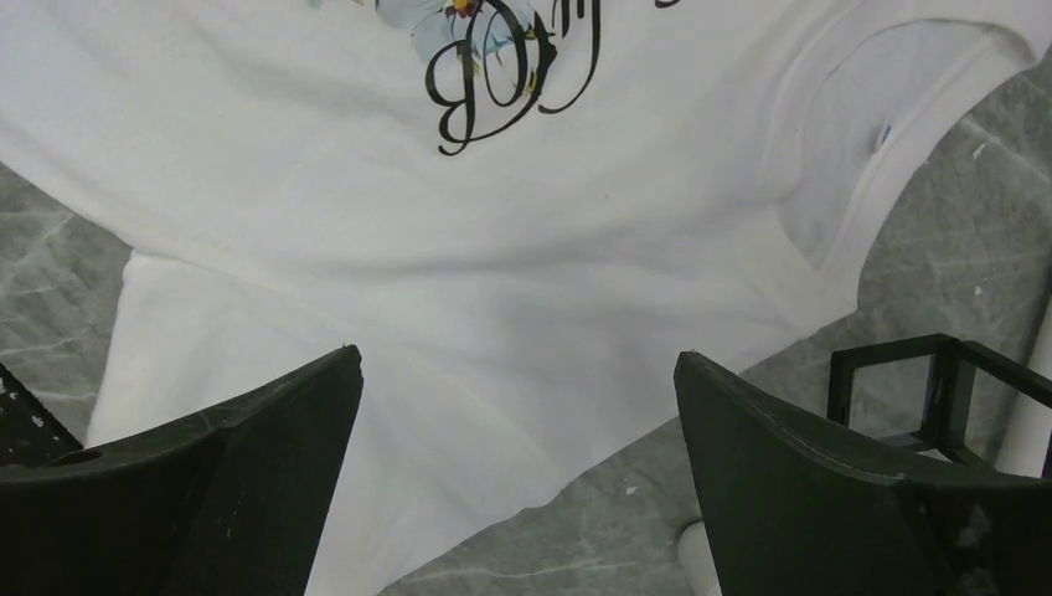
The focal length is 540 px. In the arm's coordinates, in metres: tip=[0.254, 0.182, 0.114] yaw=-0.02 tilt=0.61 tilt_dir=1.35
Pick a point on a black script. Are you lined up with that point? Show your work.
Black script: pixel (509, 75)
Where the gripper would land if it went straight down: (493, 275)
Gap right in the picture ≈ 0.008 m
Gap up in the picture ≈ 0.085 m
Picture right, in the arm's axes = (cos(yaw), sin(yaw)) = (cos(-0.02), sin(-0.02)) = (1.000, -0.020)
Picture up, in the arm's axes = (-sin(yaw), cos(yaw)) = (0.020, 1.000)
Move = gap right × picture right + gap up × picture up = 0.008 × (1.000, -0.020) + 0.085 × (0.020, 1.000) = (0.010, 0.085) m
New position = tip + move = (0.254, 0.182) + (0.010, 0.085) = (0.264, 0.267) m
Distance to move = √(0.010² + 0.085²) = 0.086 m
Lined up (within 0.02 m)? 0.086 ≥ 0.02, so no
